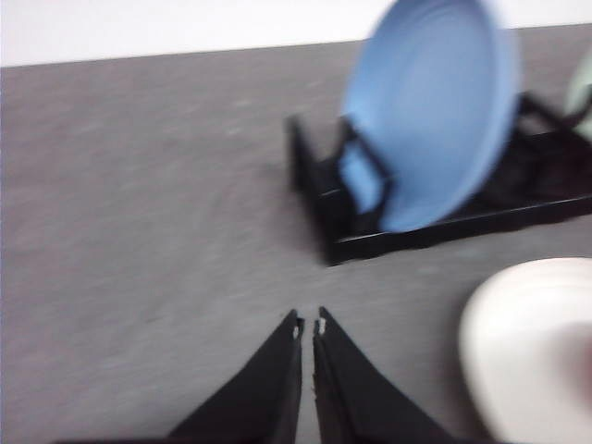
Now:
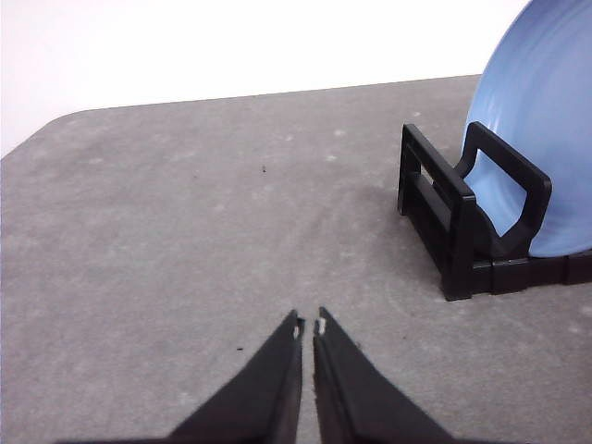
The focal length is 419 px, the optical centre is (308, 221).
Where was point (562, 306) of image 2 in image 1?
[406, 266]
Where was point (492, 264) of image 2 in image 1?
[355, 238]
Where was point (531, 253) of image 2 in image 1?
[384, 229]
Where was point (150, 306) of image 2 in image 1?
[69, 287]
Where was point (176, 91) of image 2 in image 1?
[71, 49]
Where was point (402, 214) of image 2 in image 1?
[292, 191]
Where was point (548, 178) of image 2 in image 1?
[396, 171]
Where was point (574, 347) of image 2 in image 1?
[409, 297]
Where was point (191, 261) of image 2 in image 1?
[105, 242]
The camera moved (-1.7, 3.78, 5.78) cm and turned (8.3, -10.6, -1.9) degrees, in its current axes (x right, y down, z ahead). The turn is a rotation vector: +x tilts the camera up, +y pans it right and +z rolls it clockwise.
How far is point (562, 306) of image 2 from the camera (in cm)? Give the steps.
In image 1: (406, 266)
Lens distortion: small
Without the rotation = (406, 266) rotated by (-8.3, 10.6, 1.9) degrees = (494, 339)
Shift in x = 494 - 562 = -68 px
Pixels from centre = 494 - 308 = 186 px
Depth = (focal length * move right - pixels from centre * move ahead) / shift = (419 * (-1.7) - 186 * 5.78) / (-68) = (-712.3 - 1075.08) / (-68) = -1787.38 / (-68) = 26.3 cm
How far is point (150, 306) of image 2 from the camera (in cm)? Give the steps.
In image 1: (69, 287)
Lens distortion: small
Without the rotation = (69, 287) rotated by (-8.3, 10.6, 1.9) degrees = (155, 337)
Shift in y = 337 - 306 = 31 px
Pixels from centre = 337 - 221 = 116 px
Depth = (focal length * move down - pixels from centre * move ahead) / shift = (419 * 3.78 - 116 * 5.78) / 31 = (1583.82 - 670.48) / 31 = 913.34 / 31 = 29.5 cm
